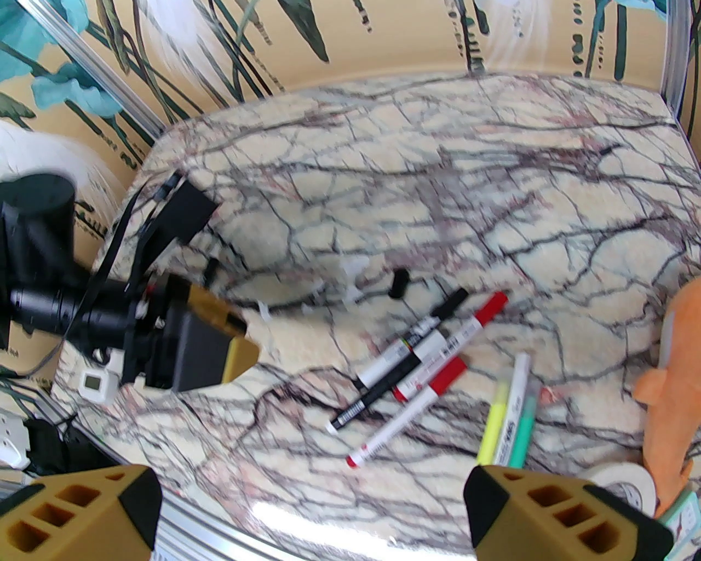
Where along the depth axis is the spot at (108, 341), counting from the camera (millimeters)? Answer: 229 millimeters
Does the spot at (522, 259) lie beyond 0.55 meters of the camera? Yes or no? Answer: no
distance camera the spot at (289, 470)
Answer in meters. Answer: 0.35 meters
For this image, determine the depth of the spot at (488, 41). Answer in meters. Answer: 0.44 meters
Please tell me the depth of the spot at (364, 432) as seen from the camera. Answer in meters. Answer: 0.34 meters
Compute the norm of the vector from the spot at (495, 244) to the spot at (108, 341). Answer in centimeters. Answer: 38 centimeters
